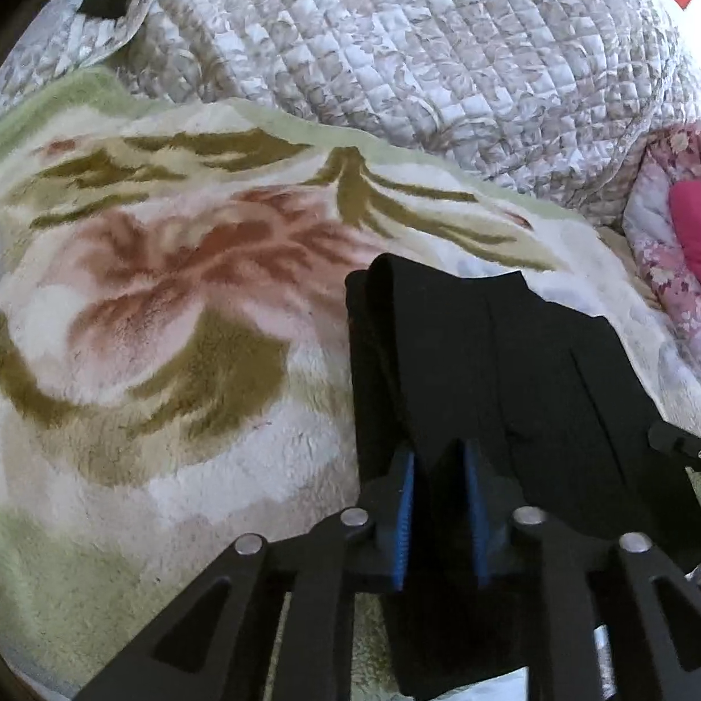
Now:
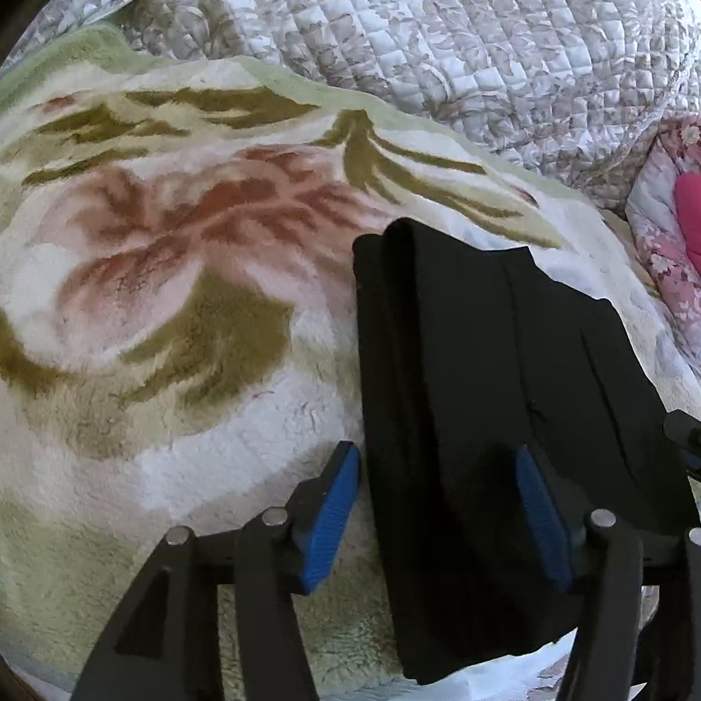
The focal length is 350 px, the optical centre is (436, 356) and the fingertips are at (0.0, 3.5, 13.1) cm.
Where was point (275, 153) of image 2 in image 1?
[270, 195]
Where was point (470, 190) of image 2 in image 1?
[461, 219]
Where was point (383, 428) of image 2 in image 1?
[373, 453]
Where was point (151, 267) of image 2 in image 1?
[155, 307]
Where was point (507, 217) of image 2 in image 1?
[500, 242]
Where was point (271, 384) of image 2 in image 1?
[270, 415]
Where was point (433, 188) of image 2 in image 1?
[425, 220]
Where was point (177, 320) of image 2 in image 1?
[181, 357]
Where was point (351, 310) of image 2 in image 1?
[345, 343]
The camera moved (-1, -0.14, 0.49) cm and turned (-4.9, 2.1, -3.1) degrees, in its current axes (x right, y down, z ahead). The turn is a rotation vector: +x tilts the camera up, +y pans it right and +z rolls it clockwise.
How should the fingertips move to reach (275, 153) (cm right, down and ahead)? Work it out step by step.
In image 1: (270, 195)
Lens distortion: too large to triangulate
Depth by eye ≈ 19.7 cm
Right of the camera ≈ -11.3 cm
Down from the camera ≈ -14.2 cm
Offset = (right, down, depth) − fingertips = (-11.3, -14.2, 19.7) − (0.0, 3.5, 13.1) = (-11.3, -17.7, 6.6) cm
Between the fingers? no
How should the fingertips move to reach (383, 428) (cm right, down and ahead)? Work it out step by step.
In image 1: (373, 453)
Lens distortion: too large to triangulate
Depth by eye ≈ 12.9 cm
Right of the camera = (x − centre x) × depth ÷ focal length = (383 − 436) × 12.9 ÷ 350 = -2.0 cm
Down from the camera = (y − centre y) × depth ÷ focal length = (428 − 356) × 12.9 ÷ 350 = 2.7 cm
Offset = (right, down, depth) − fingertips = (-2.0, 2.7, 12.9) − (0.0, 3.5, 13.1) = (-2.0, -0.8, -0.2) cm
Between the fingers? yes
